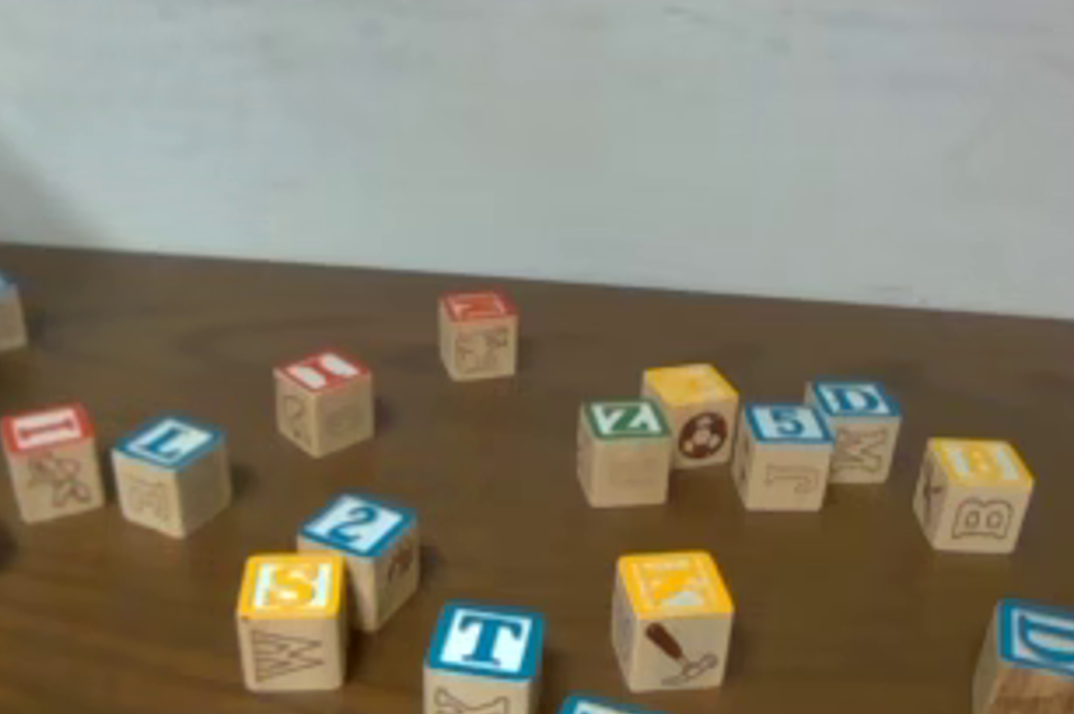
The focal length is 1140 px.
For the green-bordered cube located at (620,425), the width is 0.03 m.
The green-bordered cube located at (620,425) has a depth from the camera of 0.42 m.
